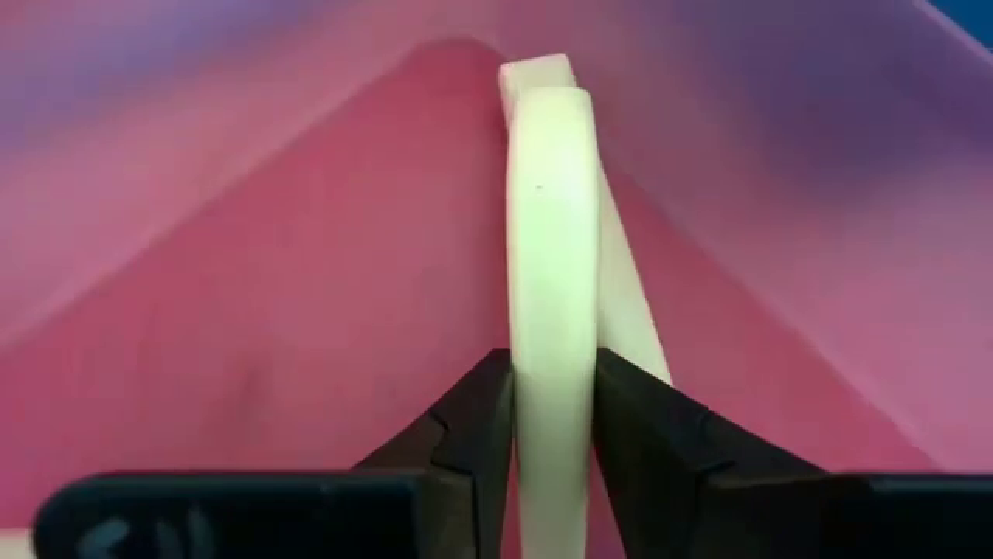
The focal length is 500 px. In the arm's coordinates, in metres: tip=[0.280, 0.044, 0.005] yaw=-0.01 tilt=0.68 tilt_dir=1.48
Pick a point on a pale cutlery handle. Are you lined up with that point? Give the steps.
Pale cutlery handle: at (554, 233)
Where the gripper would land if lowered vertically: (547, 366)
Offset right in the picture ≈ -0.002 m
Offset up in the picture ≈ 0.021 m
Picture right, in the arm's axes = (cos(yaw), sin(yaw)) = (cos(-0.01), sin(-0.01)) = (1.000, -0.010)
Picture up, in the arm's axes = (-sin(yaw), cos(yaw)) = (0.010, 1.000)
Move = offset right · picture right + offset up · picture up = -0.002 · (1.000, -0.010) + 0.021 · (0.010, 1.000) = (-0.002, 0.021) m
Target = tip + move = (0.280, 0.044) + (-0.002, 0.021) = (0.278, 0.065) m
Length of the move = √((-0.002)² + 0.021²) = 0.021 m
Lined up (within 0.02 m)? 0.021 ≥ 0.02, so no
